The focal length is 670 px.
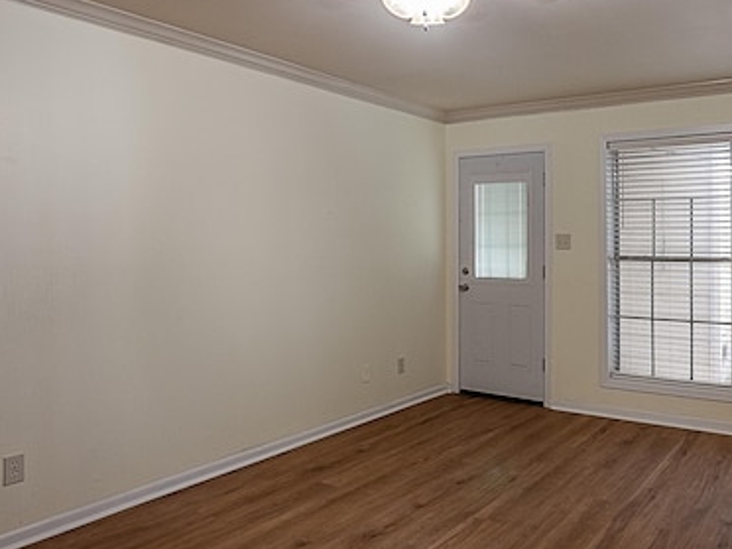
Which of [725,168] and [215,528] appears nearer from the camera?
[215,528]

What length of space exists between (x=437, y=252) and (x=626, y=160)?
5.78 ft

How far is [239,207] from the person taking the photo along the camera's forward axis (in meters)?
4.07

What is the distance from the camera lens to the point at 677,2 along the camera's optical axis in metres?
2.83

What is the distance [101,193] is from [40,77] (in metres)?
0.57

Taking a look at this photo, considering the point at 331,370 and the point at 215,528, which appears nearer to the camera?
the point at 215,528

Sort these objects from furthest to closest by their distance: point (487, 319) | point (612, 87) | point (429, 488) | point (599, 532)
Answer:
1. point (487, 319)
2. point (612, 87)
3. point (429, 488)
4. point (599, 532)

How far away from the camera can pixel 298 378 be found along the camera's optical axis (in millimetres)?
4496

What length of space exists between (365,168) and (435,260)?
118 centimetres

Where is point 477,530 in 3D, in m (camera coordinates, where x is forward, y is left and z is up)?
(3.16, -0.53, -1.19)

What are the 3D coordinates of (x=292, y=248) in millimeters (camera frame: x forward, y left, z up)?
(4418, 455, 170)

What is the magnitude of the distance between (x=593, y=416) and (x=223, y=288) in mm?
2870

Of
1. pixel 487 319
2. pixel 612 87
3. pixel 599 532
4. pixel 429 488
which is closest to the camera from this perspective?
pixel 599 532

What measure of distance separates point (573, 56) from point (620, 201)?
4.83 ft

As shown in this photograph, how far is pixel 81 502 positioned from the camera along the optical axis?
11.3 ft

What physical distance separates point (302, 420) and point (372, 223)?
1.49 m

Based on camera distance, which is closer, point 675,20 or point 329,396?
point 675,20

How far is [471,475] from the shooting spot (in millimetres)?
3866

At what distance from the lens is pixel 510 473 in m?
3.87

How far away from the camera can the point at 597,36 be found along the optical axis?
3381mm

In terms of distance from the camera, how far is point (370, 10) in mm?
3154

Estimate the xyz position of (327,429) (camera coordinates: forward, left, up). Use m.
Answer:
(4.70, 0.24, -1.04)

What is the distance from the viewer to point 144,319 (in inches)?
143
